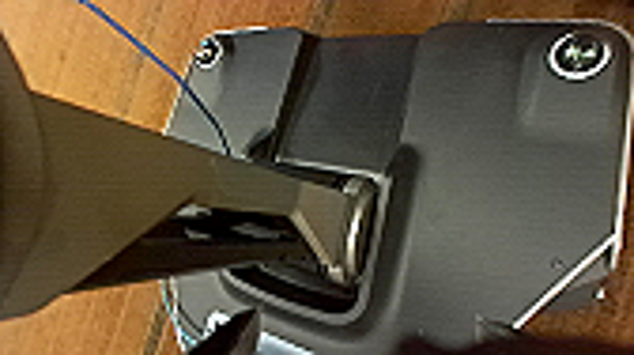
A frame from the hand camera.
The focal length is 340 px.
The spot at (201, 54) sits 595mm from the camera.
The distance of the spot at (213, 322) from the spot at (443, 202) is about 346mm.
Comparing the spot at (213, 322) and the spot at (379, 239), the smaller distance from the camera belongs to the spot at (379, 239).
From the lens, the spot at (515, 232) is about 361mm away.
Comparing the spot at (73, 58) with the spot at (443, 202), the nearer to the camera is the spot at (443, 202).
The Euclidean distance from the spot at (201, 54) to the spot at (515, 232) measures 545mm.
The spot at (379, 326) appears at a camera distance of 372mm.
